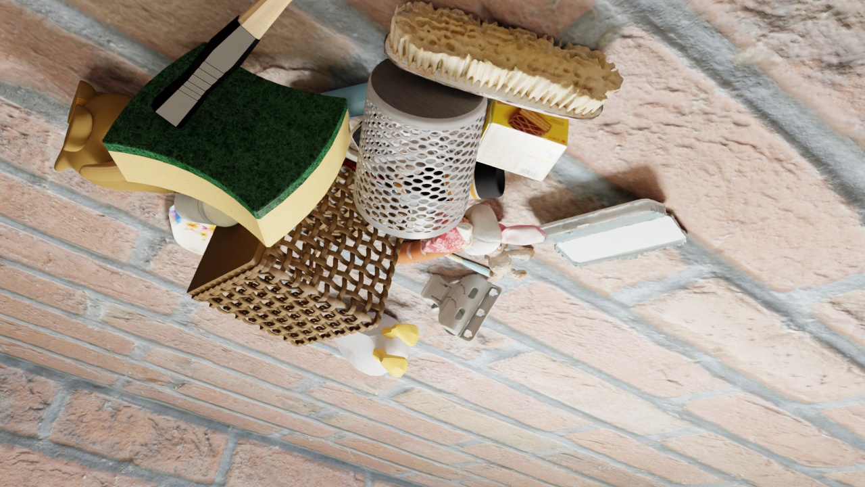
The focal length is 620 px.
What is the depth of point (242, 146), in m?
0.740
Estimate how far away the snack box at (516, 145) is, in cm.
82.1
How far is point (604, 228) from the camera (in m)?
0.959
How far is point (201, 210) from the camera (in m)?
0.979
